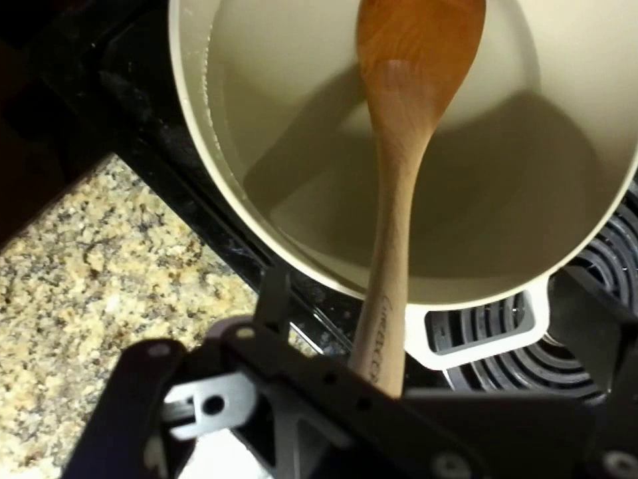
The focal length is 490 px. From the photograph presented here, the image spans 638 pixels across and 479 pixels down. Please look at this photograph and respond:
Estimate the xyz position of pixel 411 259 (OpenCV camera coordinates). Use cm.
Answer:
(5.9, 1.3, 31.2)

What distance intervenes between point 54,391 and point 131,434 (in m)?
0.331

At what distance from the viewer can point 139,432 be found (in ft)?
0.275

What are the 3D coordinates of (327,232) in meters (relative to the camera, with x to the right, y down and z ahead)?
(0.006, -0.004, 0.311)

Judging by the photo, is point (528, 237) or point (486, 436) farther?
point (528, 237)

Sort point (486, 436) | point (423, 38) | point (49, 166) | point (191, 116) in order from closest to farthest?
point (486, 436) → point (191, 116) → point (423, 38) → point (49, 166)

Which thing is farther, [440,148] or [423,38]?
[440,148]

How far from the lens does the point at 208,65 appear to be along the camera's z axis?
0.280 m

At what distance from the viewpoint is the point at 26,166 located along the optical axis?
1.075 metres

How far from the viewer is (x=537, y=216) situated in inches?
11.43

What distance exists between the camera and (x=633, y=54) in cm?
26.3

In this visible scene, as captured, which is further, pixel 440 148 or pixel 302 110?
pixel 440 148

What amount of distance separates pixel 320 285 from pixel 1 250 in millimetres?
226

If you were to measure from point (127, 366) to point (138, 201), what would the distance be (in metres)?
0.286

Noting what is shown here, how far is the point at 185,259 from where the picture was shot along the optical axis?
14.81 inches

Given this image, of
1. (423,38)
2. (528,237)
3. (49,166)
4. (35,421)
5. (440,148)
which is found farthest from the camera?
(49,166)

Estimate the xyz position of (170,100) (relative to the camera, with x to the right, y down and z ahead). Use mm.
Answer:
(-95, -90, 317)

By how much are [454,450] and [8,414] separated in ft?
1.265

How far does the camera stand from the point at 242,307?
1.270ft

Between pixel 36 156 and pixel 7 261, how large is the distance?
846 millimetres

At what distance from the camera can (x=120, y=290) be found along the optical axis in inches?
14.47

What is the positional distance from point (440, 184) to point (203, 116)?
0.173 metres

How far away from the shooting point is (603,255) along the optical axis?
0.383m
